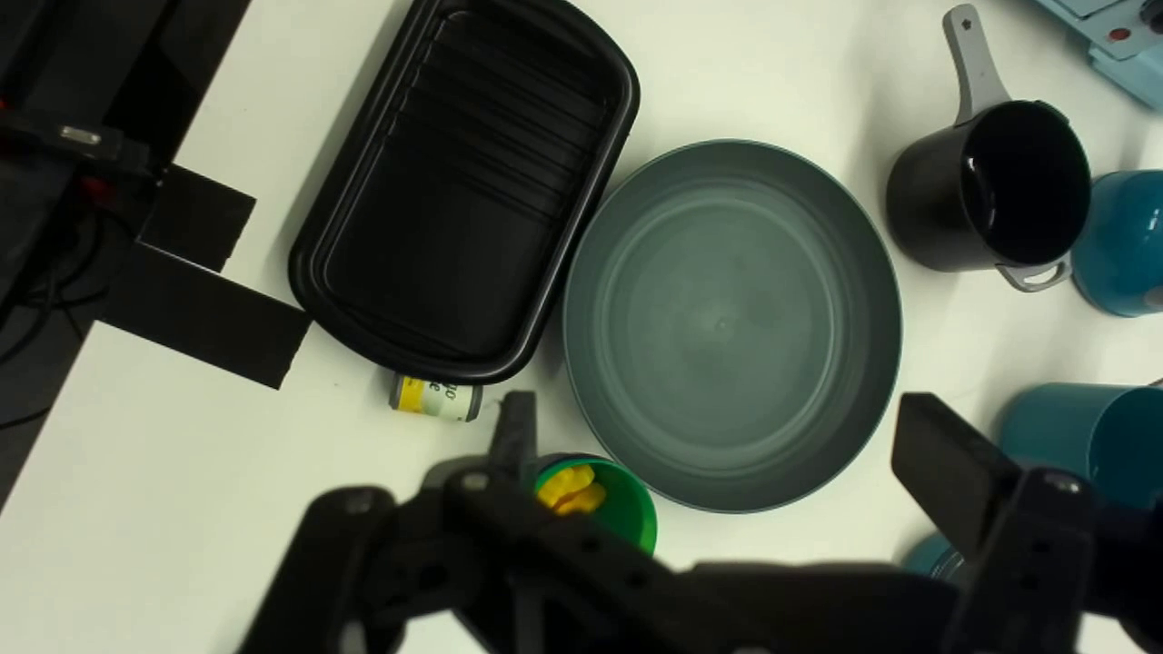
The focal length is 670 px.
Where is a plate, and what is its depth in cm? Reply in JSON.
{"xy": [723, 318], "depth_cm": 48.2}
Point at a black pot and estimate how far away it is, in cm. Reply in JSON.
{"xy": [989, 185], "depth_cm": 54.1}
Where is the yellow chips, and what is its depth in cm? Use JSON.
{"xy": [570, 488], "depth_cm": 38.9}
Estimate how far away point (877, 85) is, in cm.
52.6
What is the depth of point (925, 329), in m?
0.533
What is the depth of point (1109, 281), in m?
0.554
